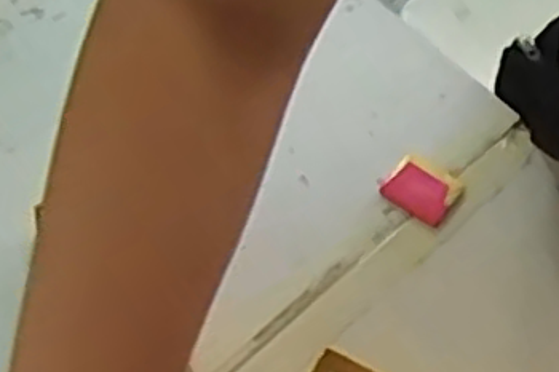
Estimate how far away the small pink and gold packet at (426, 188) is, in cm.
54.4
